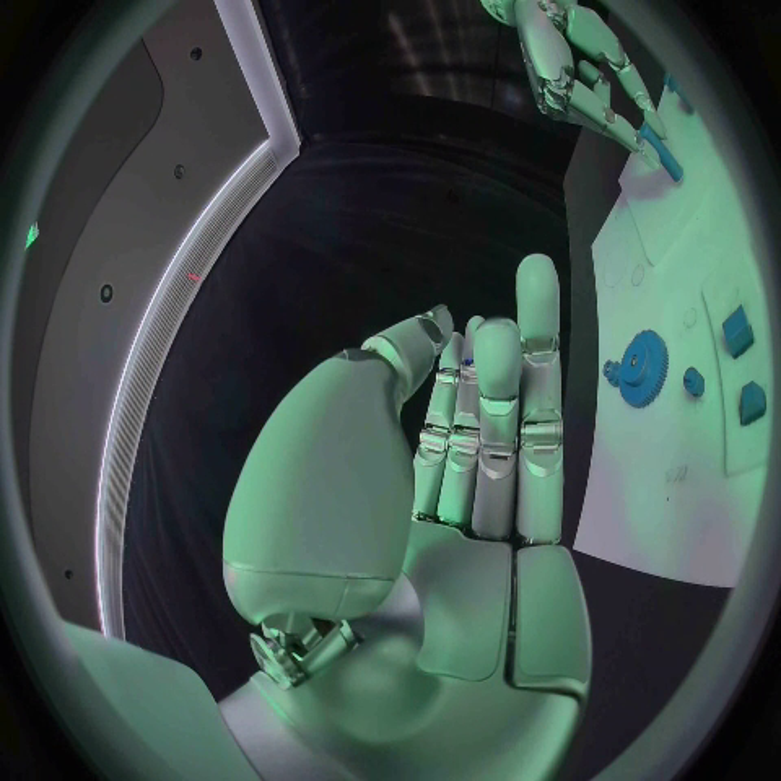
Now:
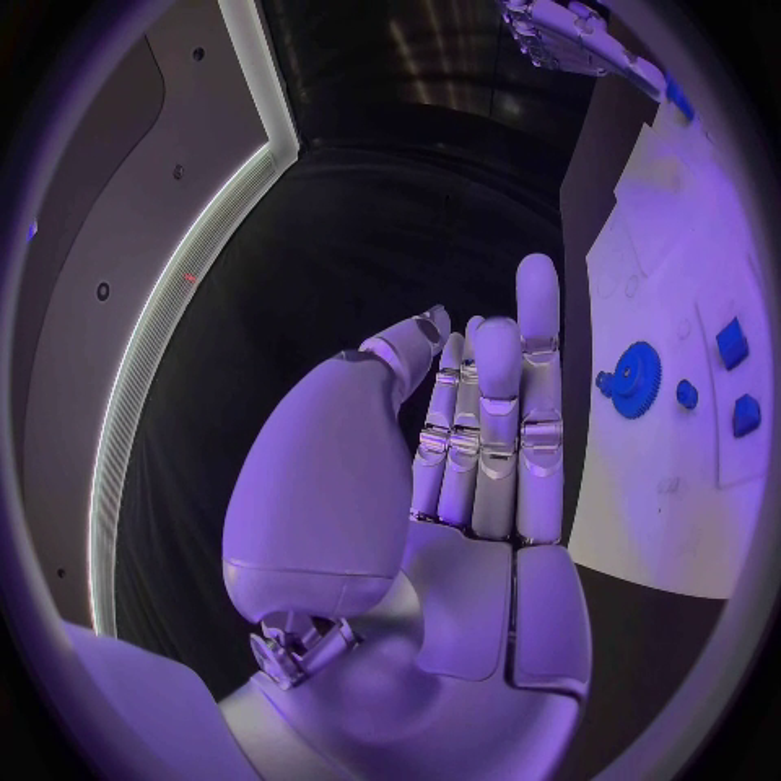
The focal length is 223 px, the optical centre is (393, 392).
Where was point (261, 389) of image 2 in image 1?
[266, 385]
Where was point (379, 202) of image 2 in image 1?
[382, 195]
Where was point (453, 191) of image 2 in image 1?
[456, 182]
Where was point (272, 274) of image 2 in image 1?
[276, 269]
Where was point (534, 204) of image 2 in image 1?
[538, 194]
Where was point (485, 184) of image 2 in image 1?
[488, 175]
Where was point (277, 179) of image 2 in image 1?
[278, 175]
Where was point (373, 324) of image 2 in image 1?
[377, 320]
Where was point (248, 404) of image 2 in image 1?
[253, 400]
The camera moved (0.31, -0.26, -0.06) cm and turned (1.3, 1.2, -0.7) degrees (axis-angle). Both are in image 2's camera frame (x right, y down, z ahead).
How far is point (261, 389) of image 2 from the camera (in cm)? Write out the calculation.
Match in image 1: (266, 385)
Lens distortion: too large to triangulate
Depth ≈ 68.5 cm
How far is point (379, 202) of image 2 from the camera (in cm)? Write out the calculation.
Match in image 1: (382, 195)
Lens distortion: too large to triangulate
Depth ≈ 77.7 cm
